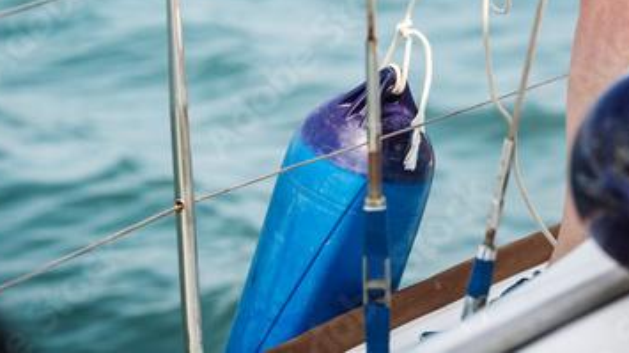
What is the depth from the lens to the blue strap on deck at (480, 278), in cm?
337.2
